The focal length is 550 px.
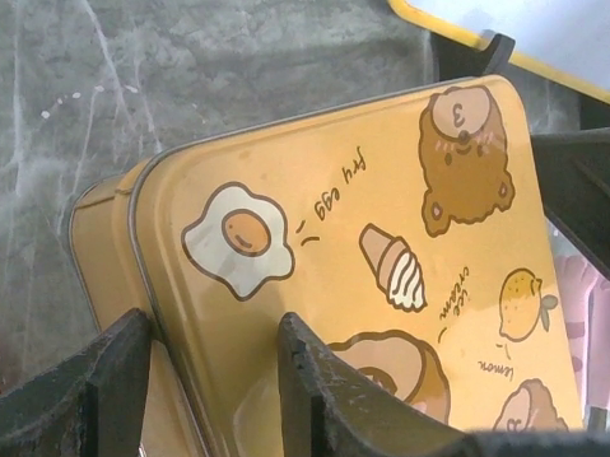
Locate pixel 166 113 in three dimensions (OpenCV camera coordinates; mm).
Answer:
(-53, -43, 206)

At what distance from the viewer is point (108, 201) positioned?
0.14m

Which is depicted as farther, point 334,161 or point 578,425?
point 578,425

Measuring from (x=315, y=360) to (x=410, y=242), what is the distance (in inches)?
3.64

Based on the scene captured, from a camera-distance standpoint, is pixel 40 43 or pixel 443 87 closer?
pixel 40 43

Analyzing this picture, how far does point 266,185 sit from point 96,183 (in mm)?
72

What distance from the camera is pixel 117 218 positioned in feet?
0.43

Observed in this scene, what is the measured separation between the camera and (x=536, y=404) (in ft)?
0.77

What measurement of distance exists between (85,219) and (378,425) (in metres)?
0.11

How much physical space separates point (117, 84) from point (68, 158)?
0.03 m

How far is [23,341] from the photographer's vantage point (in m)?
0.17

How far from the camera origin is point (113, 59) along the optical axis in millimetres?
194

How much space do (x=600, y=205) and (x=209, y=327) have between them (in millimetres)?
184

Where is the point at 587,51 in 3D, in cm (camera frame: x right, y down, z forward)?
(15.3, -9.6, 32.5)

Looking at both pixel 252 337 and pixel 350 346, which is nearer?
pixel 252 337

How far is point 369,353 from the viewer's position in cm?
17.1

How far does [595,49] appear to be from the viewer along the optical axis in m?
0.33

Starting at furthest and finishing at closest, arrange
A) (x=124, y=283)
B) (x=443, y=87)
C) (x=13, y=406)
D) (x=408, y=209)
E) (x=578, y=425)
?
(x=578, y=425) > (x=443, y=87) > (x=408, y=209) > (x=124, y=283) > (x=13, y=406)

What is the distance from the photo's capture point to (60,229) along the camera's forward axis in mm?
178

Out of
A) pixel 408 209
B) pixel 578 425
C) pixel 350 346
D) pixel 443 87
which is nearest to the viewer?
pixel 350 346

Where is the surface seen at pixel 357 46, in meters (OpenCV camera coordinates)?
(0.024, -0.086, 0.270)

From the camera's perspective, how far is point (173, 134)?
0.21m

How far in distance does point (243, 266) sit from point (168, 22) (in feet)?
0.38
